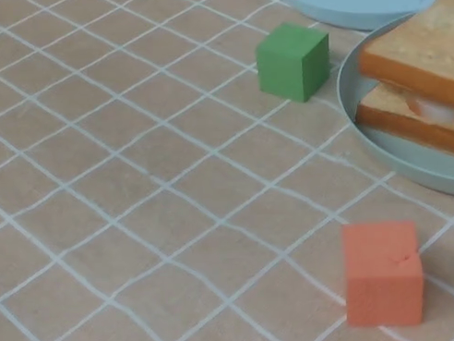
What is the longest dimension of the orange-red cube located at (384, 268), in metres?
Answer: I'd put the orange-red cube located at (384, 268) at 0.048 metres.
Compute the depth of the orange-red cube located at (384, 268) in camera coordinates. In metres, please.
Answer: About 0.380 metres.
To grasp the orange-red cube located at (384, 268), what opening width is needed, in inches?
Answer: Approximately 1.4 inches.
